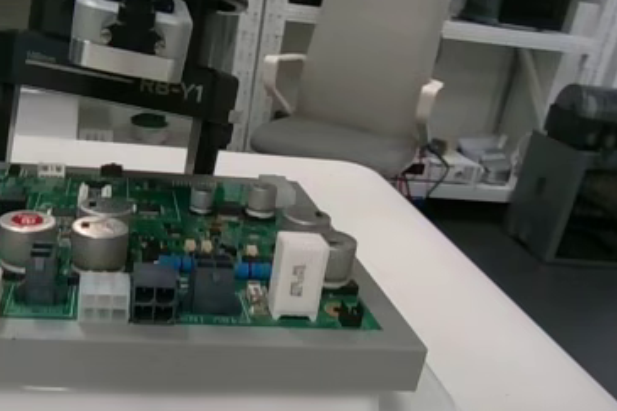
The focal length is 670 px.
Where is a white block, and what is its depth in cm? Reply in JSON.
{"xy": [298, 269], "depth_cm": 19.3}
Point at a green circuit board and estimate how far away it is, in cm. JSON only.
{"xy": [161, 224], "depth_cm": 25.7}
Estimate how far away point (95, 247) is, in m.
0.202
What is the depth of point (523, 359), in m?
0.500
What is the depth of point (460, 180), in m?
2.764
